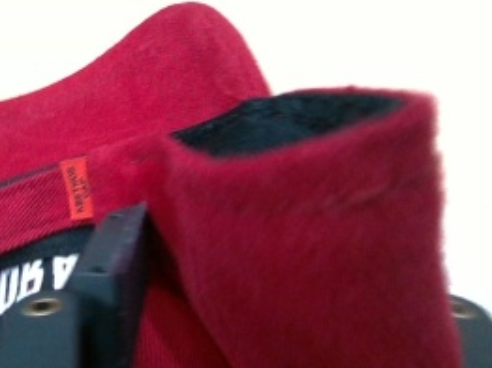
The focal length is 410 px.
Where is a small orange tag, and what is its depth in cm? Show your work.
Position in the image: (77, 188)
Edge pixels: (72, 158), (84, 219)
Size in pixels = √((84 − 72)² + (219 − 158)²) = 62 px
True size ≈ 2.1 cm
Depth = focal length × true size ÷ size in pixels = 410 × 2.1 ÷ 62 = 13.9 cm
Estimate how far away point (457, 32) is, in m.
0.148
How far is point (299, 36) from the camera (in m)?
0.171
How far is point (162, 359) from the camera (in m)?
0.100
